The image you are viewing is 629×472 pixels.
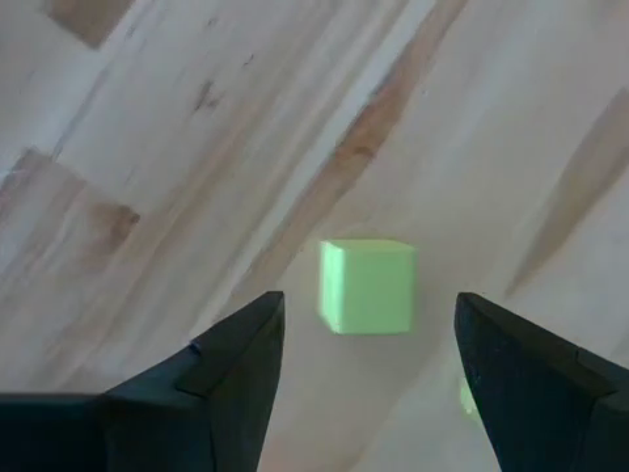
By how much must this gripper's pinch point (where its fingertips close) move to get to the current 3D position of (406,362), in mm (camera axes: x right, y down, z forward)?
(25, 37, 79)

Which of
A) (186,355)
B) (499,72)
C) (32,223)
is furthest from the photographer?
(499,72)

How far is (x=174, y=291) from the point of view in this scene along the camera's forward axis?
0.548 feet

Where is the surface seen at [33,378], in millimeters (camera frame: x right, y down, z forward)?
(-104, 53, 162)

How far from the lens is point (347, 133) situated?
0.564ft

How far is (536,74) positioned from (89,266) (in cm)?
20.2

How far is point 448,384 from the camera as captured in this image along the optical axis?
192 mm

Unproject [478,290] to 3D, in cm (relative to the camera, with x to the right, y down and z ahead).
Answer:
(7.5, 2.5, 19.0)

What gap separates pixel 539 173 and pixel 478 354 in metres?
0.131

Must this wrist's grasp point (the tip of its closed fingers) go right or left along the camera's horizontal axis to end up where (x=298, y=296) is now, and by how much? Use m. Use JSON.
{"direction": "left", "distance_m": 0.023}

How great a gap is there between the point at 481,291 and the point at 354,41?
122 mm

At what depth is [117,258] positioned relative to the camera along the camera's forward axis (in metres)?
0.162

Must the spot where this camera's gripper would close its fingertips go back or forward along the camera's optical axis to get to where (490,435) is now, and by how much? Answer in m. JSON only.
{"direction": "back", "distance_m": 0.021}

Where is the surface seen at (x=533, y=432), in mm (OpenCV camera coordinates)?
(39, 35, 72)

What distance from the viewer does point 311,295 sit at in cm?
17.7

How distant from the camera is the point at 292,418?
18.1 cm

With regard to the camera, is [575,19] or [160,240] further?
[575,19]

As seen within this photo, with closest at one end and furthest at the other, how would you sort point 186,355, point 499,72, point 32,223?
1. point 186,355
2. point 32,223
3. point 499,72

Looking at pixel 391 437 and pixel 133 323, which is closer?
pixel 133 323

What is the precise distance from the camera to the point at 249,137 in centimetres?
16.6

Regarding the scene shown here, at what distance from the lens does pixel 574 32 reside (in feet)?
0.606

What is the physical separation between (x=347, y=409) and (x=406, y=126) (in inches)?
4.91

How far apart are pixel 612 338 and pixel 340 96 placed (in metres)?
0.182

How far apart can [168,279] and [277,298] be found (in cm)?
8.0

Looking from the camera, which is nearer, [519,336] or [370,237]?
[519,336]

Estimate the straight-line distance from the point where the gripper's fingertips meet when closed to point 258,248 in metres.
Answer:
0.075

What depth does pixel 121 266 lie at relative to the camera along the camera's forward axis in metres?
0.163
